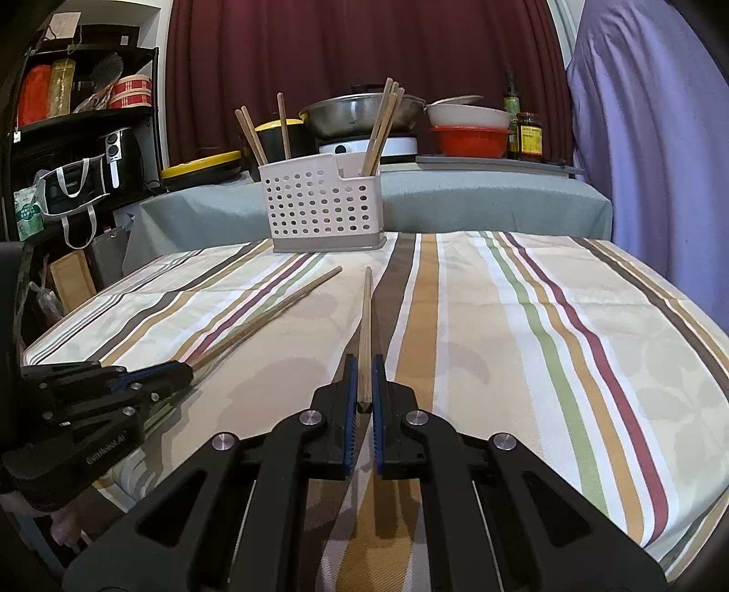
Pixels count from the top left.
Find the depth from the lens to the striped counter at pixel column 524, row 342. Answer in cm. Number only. 17.9
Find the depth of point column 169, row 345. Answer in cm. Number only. 21.7
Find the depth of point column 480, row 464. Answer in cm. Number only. 5.7
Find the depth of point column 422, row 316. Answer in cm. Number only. 22.9
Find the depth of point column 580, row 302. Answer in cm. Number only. 21.5
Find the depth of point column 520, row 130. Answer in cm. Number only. 52.3
